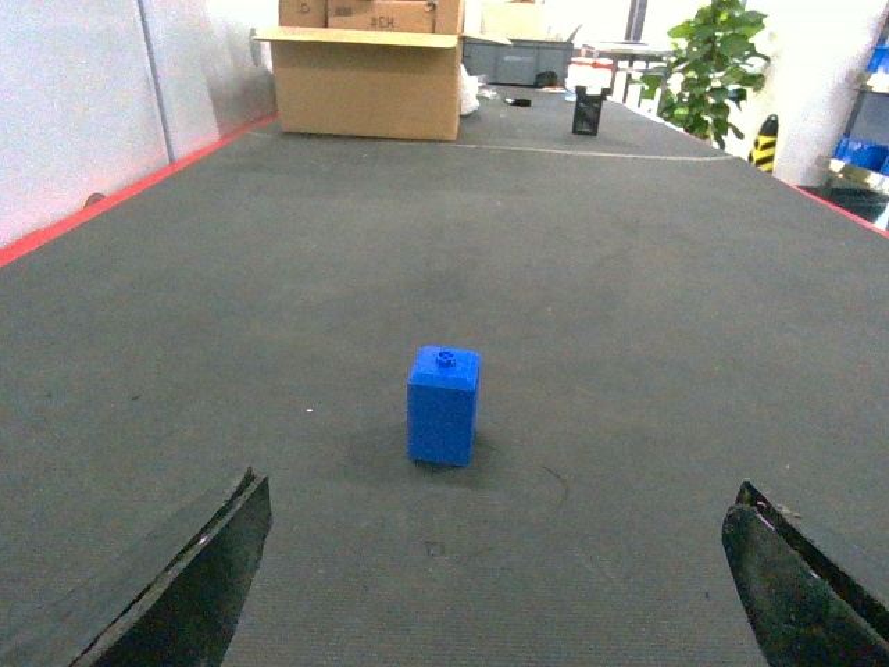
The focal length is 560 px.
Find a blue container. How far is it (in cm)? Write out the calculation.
Position in the image: (442, 382)
Opposite edges: (435, 461), (447, 349)
Span in pixels = √((447 - 435)² + (461 - 349)²) = 113 px
Actual span ≈ 8.1 cm
Distance = focal length × actual span / span in pixels = 560 × 8.1 / 113 = 40.1 cm
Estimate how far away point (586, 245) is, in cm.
82.4
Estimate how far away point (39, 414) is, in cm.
43.4
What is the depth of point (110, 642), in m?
0.063
